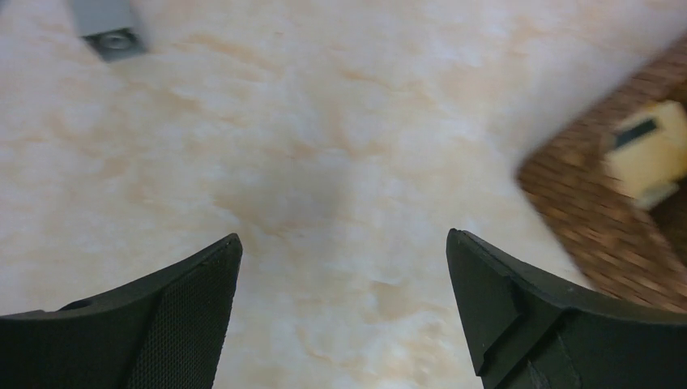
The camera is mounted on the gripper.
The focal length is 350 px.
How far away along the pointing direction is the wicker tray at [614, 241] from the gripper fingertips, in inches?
Roughly 1.5 inches.
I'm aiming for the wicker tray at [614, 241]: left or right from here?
Right.
